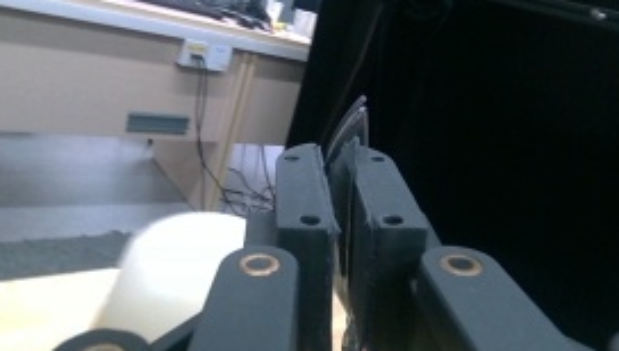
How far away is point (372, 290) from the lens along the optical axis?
0.081 metres

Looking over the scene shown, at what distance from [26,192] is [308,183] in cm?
178.5

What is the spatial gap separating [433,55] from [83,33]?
101.2cm

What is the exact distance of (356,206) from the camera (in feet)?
0.300

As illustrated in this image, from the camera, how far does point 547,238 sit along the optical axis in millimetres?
1242

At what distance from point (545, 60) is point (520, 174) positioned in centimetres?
28.9

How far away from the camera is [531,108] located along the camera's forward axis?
126.5 cm

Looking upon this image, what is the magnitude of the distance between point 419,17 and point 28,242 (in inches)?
51.94

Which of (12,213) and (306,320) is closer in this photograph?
(306,320)

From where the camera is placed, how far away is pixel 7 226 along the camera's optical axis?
4.608 feet

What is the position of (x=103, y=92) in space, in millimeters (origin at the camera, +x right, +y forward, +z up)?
(-597, 1383, 241)

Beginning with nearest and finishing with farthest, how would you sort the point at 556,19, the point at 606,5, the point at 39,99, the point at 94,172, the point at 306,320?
1. the point at 306,320
2. the point at 606,5
3. the point at 556,19
4. the point at 39,99
5. the point at 94,172

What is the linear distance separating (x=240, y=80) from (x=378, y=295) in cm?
158.2

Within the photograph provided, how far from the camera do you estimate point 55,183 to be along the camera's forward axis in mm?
1709

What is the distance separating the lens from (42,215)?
151.4 cm

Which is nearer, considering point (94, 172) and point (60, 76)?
point (60, 76)

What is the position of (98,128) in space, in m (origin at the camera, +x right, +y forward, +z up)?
(-0.630, 1.430, 0.139)

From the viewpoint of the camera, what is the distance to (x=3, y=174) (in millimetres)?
1651

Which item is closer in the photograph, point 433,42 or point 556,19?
point 556,19

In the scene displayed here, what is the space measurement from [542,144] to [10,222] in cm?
150.4

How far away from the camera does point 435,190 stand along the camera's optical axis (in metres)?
1.501

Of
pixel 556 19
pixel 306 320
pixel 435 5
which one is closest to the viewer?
pixel 306 320

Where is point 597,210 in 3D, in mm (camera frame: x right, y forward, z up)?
(648, 1154, -79)
